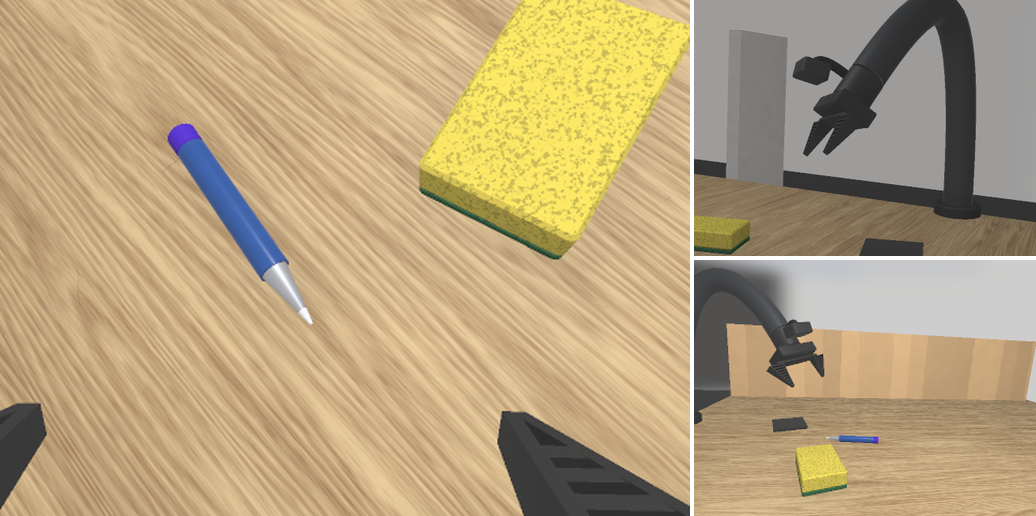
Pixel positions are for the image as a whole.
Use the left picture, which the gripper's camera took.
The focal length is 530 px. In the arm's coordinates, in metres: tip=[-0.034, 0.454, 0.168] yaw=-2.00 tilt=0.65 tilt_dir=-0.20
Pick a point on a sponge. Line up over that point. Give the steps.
Sponge: at (552, 117)
Where the gripper would land, going straight down: (355, 414)
Gap right in the image ≈ 0.087 m
Gap up in the image ≈ 0.122 m
Image right, in the arm's axes = (cos(yaw), sin(yaw)) = (cos(-2.00), sin(-2.00)) = (-0.416, -0.909)
Image up, in the arm's axes = (-sin(yaw), cos(yaw)) = (0.909, -0.416)
Move = gap right × image right + gap up × image up = 0.087 × (-0.416, -0.909) + 0.122 × (0.909, -0.416) = (0.075, -0.130) m
New position = tip + move = (-0.034, 0.454) + (0.075, -0.130) = (0.041, 0.324) m
Distance to move = √(0.075² + (-0.130)²) = 0.150 m
Lined up before moving (within 0.02 m)? 0.150 ≥ 0.02, so no
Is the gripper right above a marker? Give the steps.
Marker: at (237, 214)
Where the gripper would land, going straight down: (355, 414)
Gap right in the image ≈ -0.055 m
Gap up in the image ≈ 0.091 m
Image right, in the arm's axes = (cos(yaw), sin(yaw)) = (cos(-2.00), sin(-2.00)) = (-0.416, -0.909)
Image up, in the arm's axes = (-sin(yaw), cos(yaw)) = (0.909, -0.416)
Move = gap right × image right + gap up × image up = -0.055 × (-0.416, -0.909) + 0.091 × (0.909, -0.416) = (0.106, 0.012) m
New position = tip + move = (-0.034, 0.454) + (0.106, 0.012) = (0.072, 0.466) m
Distance to move = √(0.106² + 0.012²) = 0.107 m
Lined up (within 0.02 m)? 0.107 ≥ 0.02, so no
